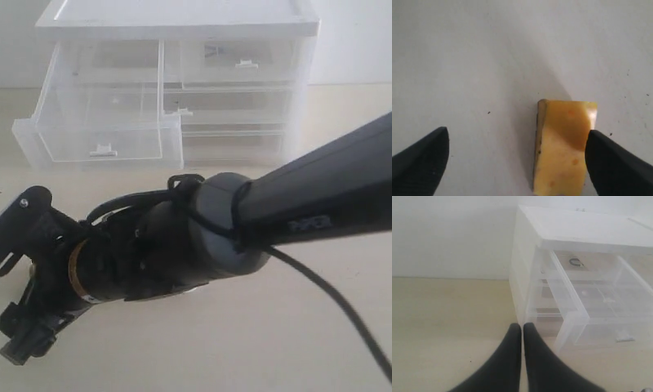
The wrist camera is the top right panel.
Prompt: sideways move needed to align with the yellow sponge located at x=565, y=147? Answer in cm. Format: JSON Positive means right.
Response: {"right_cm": 2.8}

